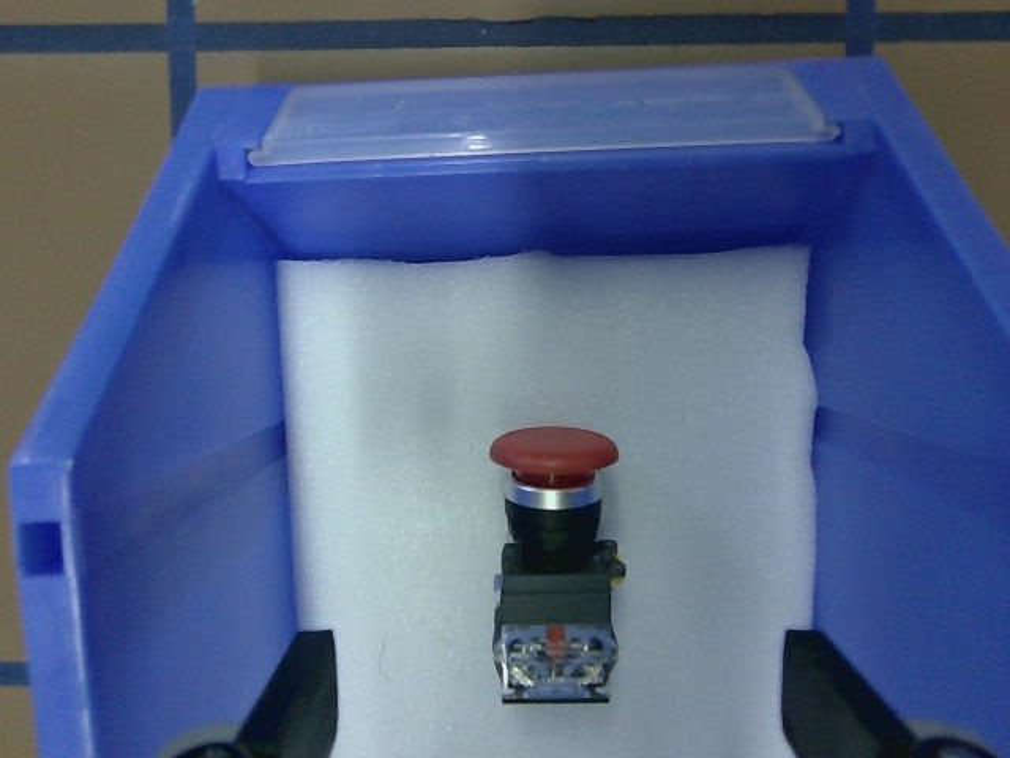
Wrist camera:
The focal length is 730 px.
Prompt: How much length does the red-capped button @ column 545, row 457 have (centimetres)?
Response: ~3.7 centimeters

